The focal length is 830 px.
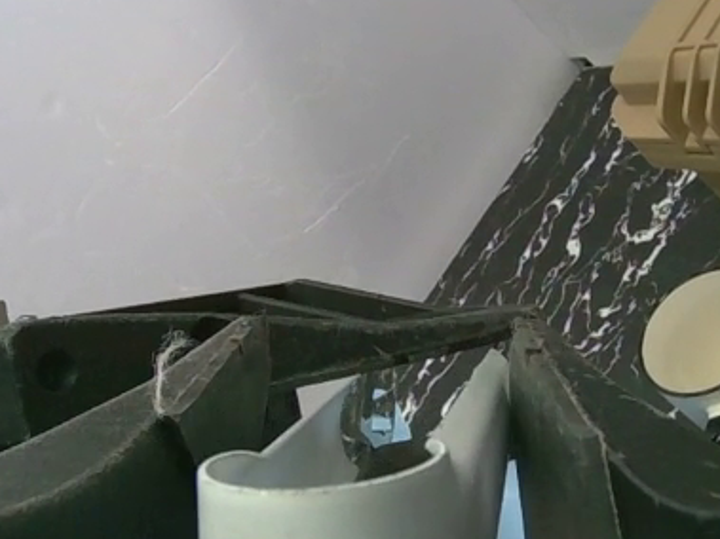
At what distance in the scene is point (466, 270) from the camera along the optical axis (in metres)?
0.89

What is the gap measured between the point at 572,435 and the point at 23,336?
11.0 cm

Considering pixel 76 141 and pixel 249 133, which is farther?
pixel 249 133

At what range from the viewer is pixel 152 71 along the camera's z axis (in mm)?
819

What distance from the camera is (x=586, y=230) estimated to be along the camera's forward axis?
0.77m

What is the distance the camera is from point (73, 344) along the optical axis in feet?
0.54

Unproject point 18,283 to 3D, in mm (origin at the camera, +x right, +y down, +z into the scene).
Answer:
(-319, 13, 801)

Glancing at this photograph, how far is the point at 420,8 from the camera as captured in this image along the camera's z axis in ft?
3.02

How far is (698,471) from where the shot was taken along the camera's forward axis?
0.07 metres

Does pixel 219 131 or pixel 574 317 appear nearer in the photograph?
pixel 574 317

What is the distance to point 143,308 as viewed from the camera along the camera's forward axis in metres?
0.18

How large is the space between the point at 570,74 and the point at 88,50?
0.57 meters

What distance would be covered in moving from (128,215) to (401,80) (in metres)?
0.33

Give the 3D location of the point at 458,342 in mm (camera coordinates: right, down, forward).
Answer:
(23, 17, 192)

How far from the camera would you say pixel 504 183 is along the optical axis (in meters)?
0.93

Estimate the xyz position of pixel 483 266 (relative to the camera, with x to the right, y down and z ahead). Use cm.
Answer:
(13.2, -0.3, 86.6)

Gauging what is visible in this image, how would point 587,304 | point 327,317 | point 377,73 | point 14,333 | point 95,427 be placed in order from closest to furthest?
point 95,427, point 14,333, point 327,317, point 587,304, point 377,73

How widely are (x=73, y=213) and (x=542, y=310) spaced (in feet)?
1.49

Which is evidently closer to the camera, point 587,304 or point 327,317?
point 327,317

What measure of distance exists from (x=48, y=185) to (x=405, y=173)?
37.6 cm

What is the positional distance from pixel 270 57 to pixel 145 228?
21.8 centimetres

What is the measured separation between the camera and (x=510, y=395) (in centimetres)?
13.1

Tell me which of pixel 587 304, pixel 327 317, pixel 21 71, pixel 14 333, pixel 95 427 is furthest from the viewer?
pixel 21 71
